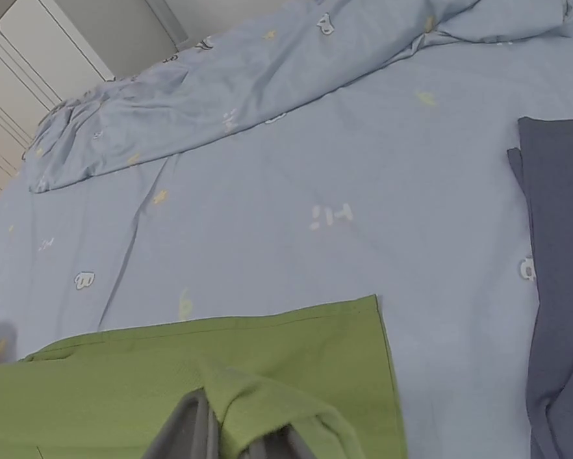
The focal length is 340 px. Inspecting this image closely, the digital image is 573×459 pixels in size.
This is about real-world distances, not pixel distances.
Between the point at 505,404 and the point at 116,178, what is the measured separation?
2.374 feet

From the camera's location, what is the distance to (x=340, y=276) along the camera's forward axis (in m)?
0.341

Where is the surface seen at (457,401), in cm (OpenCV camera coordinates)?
(13.7, 13.1, 23.9)

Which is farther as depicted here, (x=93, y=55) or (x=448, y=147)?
(x=93, y=55)

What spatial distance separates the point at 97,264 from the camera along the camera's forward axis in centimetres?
49.9

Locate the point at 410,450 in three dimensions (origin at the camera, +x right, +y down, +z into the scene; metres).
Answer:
(0.100, 0.166, 0.229)

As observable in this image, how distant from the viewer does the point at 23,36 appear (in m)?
0.931

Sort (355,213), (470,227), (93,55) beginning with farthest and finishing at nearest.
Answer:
(93,55)
(355,213)
(470,227)

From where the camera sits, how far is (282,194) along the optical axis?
17.32 inches

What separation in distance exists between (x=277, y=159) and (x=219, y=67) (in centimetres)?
30.6

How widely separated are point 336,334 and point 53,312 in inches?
18.15

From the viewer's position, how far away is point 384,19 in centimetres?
50.7

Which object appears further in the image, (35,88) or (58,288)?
(35,88)

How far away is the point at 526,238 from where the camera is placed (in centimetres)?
29.0

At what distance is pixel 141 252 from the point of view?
18.70 inches

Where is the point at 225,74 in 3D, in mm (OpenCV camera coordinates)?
(-111, -300, 609)

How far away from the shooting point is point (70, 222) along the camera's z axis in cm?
62.3

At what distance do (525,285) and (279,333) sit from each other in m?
0.228

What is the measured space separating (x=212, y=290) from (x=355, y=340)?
17.6cm

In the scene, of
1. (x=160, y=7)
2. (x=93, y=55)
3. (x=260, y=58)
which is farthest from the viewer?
(x=160, y=7)

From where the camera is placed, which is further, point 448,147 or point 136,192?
point 136,192

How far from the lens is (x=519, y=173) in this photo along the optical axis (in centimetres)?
32.4

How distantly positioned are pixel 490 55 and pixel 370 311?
43.9 cm
